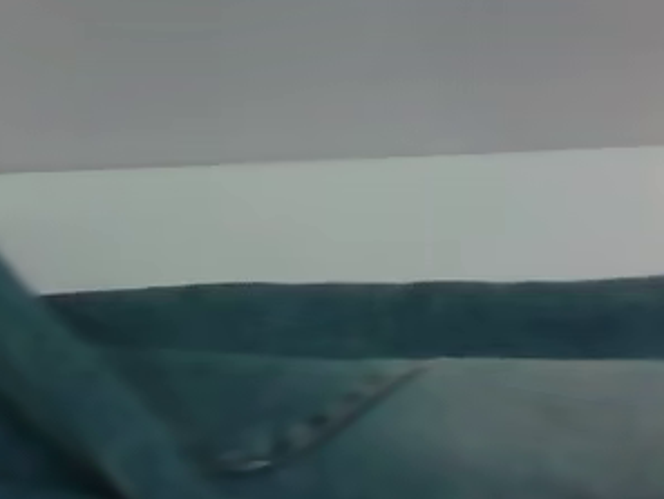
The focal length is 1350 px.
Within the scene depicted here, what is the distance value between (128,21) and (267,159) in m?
0.068

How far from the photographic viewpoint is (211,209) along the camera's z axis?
455 mm

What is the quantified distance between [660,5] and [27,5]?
219mm

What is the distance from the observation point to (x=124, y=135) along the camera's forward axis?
0.493m

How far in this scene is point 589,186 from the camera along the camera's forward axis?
15.65 inches

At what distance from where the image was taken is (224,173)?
0.473 meters

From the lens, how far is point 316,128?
1.485ft

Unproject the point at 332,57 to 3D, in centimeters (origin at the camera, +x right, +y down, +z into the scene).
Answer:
(0.0, -6.1, 43.1)

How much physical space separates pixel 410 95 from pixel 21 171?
0.593ft

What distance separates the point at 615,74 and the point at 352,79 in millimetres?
84

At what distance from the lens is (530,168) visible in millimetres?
415

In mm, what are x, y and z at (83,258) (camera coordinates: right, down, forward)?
(-85, 3, 457)

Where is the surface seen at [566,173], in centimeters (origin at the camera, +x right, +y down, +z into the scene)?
(6.9, -2.3, 40.7)

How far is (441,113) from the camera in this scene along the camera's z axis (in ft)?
1.402

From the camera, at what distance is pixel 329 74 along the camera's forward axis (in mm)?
436

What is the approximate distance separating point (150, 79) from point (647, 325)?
0.705 feet

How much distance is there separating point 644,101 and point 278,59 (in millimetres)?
117

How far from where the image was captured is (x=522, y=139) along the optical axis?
422 mm
